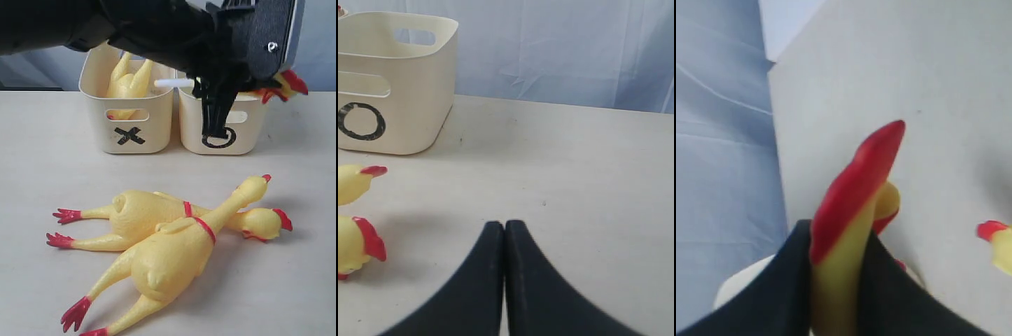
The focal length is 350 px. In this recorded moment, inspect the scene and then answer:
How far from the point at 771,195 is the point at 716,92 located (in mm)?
270

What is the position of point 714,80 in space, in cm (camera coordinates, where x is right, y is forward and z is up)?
(-30.1, 79.9, 20.3)

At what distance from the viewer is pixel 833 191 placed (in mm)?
100

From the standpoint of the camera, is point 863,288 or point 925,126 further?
point 925,126

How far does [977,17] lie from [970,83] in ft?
0.271

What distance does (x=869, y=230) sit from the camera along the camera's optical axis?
105 millimetres

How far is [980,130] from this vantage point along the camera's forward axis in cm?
39.2

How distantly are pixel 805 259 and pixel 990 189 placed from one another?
0.325m

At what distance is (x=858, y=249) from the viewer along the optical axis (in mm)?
96

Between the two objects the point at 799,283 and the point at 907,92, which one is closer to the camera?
the point at 799,283

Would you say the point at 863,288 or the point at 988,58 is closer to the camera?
the point at 863,288

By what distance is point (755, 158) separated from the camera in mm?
790

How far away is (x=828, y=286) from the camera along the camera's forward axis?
9.5 cm

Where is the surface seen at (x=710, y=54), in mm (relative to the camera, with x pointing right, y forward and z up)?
(-320, 822, 272)

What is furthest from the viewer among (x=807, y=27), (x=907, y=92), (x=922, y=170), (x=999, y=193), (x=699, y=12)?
(x=699, y=12)

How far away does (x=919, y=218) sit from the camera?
430mm

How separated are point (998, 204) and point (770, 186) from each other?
0.533 metres

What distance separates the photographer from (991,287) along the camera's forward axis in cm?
35.8

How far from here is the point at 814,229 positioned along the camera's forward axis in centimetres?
9.9

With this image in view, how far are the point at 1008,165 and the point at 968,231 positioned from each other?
79 mm

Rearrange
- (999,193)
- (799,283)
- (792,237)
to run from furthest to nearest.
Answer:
(999,193), (792,237), (799,283)

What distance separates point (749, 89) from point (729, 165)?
236mm

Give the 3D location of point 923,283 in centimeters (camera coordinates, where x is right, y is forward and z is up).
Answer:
(9.0, 41.1, -13.1)
